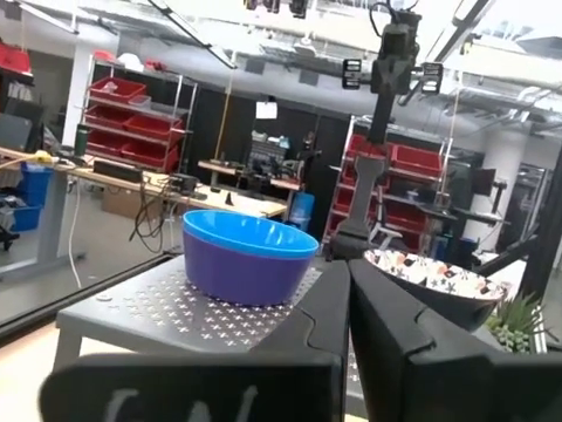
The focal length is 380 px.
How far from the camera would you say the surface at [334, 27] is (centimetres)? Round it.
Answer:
Estimated at 457 centimetres.
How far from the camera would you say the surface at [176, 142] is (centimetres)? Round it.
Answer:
Estimated at 512 centimetres.
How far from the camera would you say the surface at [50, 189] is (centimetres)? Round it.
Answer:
Estimated at 285 centimetres.
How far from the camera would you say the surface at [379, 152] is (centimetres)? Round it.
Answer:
Estimated at 93 centimetres.
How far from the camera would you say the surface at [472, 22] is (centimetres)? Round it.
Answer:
Estimated at 357 centimetres.
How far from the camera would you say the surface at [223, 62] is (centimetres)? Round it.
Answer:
Estimated at 524 centimetres.
